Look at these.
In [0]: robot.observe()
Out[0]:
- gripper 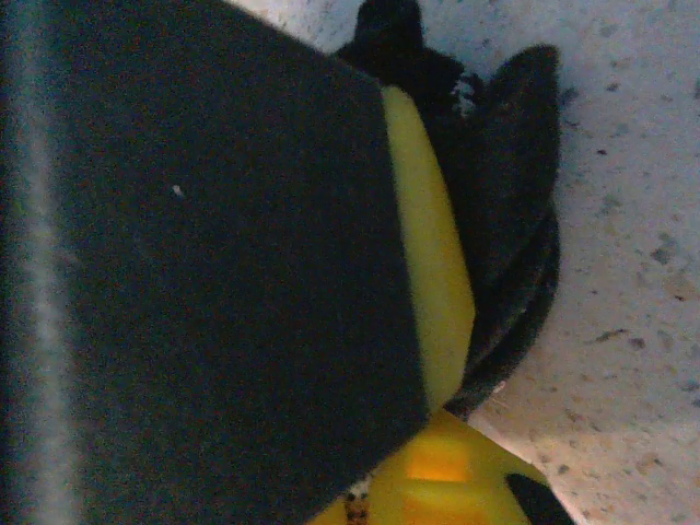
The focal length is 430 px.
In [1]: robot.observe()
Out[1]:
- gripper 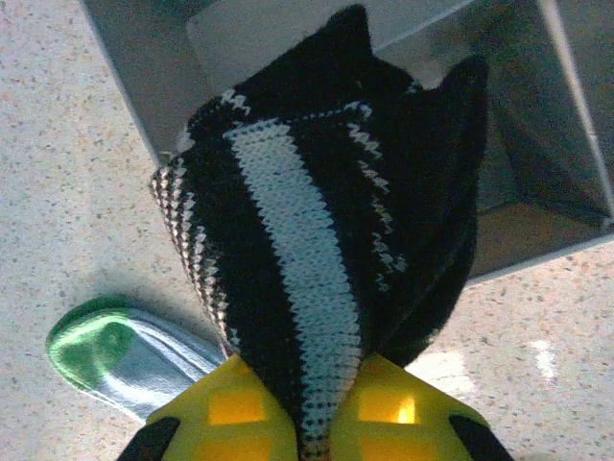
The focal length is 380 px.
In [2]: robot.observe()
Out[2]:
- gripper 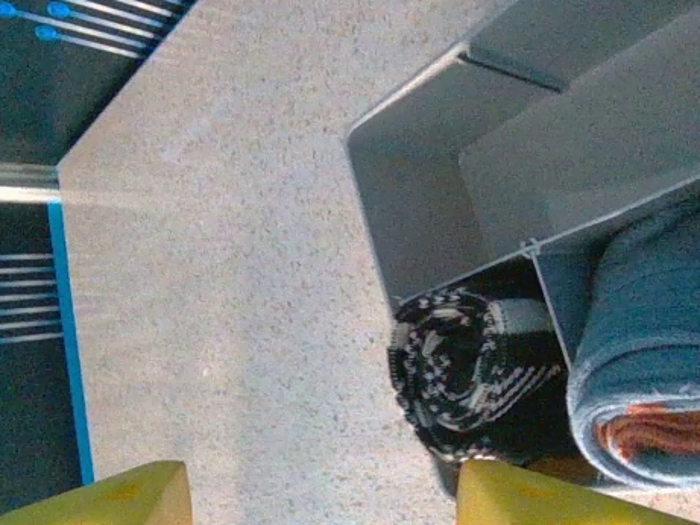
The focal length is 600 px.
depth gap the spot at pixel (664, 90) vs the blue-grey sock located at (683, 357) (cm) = 8.6
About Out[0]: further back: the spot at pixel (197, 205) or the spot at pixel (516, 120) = spot at pixel (516, 120)
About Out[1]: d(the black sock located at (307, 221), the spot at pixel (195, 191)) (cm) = 2.2
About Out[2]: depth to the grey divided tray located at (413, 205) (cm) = 26.6
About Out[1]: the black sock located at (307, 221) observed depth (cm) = 6.5
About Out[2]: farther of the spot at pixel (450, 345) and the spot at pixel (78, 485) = spot at pixel (78, 485)
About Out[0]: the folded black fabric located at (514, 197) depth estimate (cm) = 6.8
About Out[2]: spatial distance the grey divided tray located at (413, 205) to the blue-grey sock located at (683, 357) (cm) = 13.9
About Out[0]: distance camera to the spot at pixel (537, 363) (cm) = 8.5
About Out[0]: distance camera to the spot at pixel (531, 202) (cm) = 6.9
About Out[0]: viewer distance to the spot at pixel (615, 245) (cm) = 7.1
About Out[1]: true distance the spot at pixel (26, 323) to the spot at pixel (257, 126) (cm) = 27.5
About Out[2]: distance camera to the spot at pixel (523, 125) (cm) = 27.4
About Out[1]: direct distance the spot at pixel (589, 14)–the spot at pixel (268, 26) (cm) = 13.1
